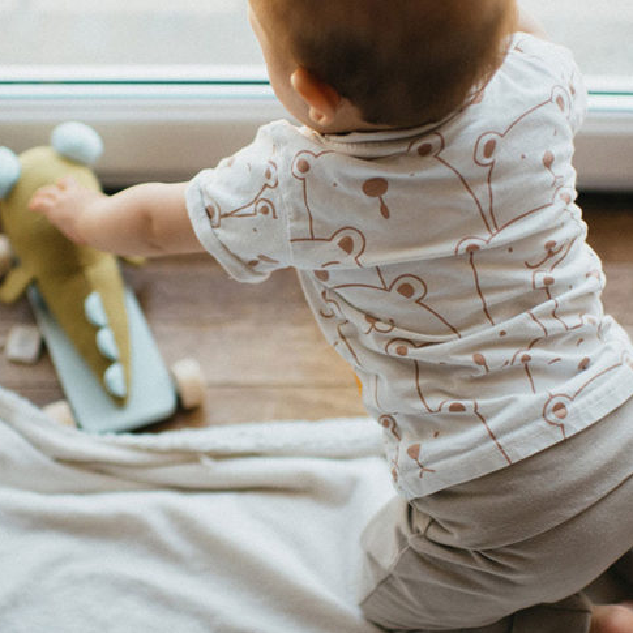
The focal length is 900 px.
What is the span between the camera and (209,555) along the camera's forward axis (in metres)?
0.94

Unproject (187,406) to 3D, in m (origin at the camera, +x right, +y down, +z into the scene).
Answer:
(-0.15, 0.11, 1.08)

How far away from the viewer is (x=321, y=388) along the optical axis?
1.11m

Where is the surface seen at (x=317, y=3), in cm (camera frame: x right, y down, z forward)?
(0, -20, 59)

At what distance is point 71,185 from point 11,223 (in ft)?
0.42

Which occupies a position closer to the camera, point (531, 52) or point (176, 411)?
point (531, 52)

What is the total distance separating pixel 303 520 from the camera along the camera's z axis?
0.98m

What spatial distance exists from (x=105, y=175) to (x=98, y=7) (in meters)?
0.21

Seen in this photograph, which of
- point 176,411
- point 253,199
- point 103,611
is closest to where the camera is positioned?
point 253,199

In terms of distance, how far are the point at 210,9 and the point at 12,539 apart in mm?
680

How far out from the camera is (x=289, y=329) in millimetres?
1152

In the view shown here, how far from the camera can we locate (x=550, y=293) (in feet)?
2.36

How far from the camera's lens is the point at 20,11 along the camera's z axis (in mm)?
1132

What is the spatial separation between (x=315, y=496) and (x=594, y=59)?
0.68 m

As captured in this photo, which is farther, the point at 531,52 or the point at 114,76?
the point at 114,76

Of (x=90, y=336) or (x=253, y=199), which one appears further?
(x=90, y=336)

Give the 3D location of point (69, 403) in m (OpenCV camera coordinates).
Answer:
(-0.29, 0.10, 1.05)

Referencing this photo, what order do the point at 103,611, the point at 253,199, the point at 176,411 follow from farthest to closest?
the point at 176,411 → the point at 103,611 → the point at 253,199

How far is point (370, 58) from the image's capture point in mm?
597

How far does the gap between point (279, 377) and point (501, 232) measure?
1.58 ft

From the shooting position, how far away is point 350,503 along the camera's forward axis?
985mm

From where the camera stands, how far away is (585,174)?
1.22 metres

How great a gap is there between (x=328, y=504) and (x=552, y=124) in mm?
484
